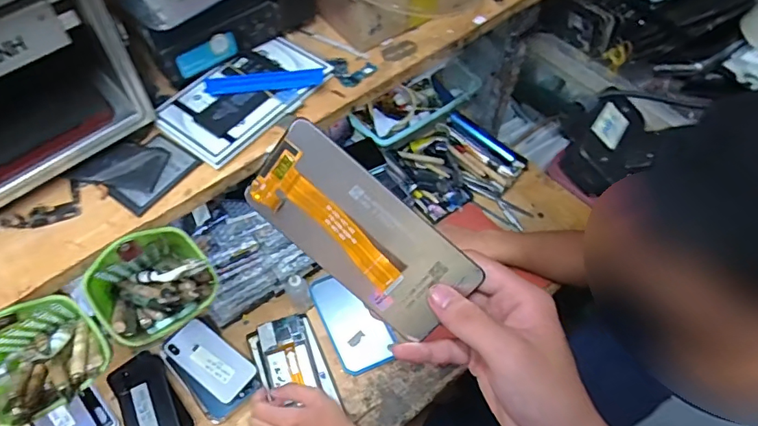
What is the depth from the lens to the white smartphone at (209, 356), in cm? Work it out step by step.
Opposite edges: (177, 331), (242, 389)
Actual size parallel to the image plane ≈ 13.2 cm
Size in the image = √((242 - 177)² + (389 - 331)²) = 87 px
Focal length ≈ 500 px
Distance from the camera = focal length · actual size / size in the image = 500 · 13.2 / 87 = 75.9 cm
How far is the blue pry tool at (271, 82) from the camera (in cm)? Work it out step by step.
Opposite edges: (205, 87), (324, 77)
Actual size parallel to the image plane ≈ 11.9 cm
Size in the image = √((324 - 205)² + (87 - 77)²) = 119 px
Distance from the camera = focal length · actual size / size in the image = 500 · 11.9 / 119 = 50.0 cm
